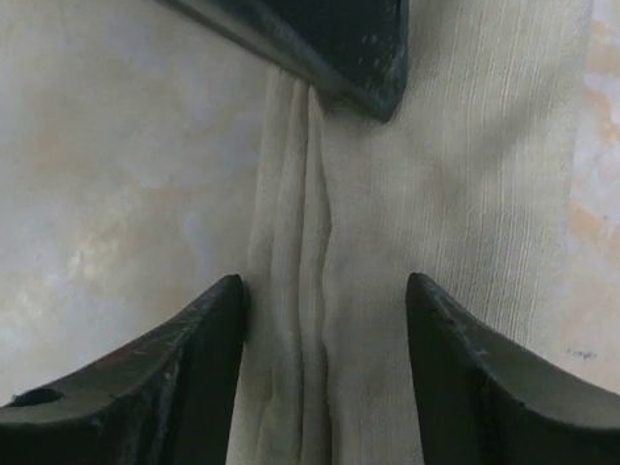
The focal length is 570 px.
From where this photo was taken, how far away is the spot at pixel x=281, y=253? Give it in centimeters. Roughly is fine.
15 centimeters
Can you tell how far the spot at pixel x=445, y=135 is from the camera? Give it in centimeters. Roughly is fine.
15 centimeters
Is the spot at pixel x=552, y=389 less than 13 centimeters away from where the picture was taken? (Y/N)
Y
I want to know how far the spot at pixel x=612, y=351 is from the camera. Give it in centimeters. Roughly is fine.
17 centimeters
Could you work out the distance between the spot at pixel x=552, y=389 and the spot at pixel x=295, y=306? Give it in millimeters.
84 millimeters
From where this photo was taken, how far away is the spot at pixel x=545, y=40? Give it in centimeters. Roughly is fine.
15 centimeters
